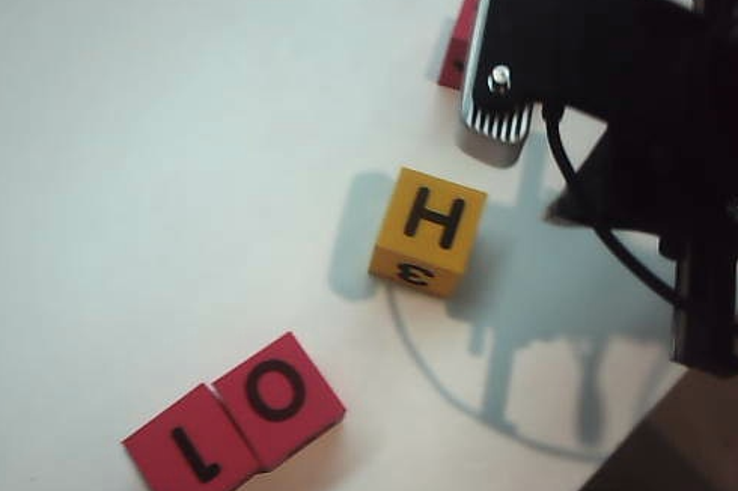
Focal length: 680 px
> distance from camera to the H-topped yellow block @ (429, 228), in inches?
15.0 inches.
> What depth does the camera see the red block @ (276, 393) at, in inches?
13.8 inches.
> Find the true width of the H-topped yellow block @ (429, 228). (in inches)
2.0 inches.
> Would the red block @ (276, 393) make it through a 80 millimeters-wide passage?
Yep.
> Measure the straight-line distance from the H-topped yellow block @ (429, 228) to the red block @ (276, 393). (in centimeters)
12.5 centimeters.
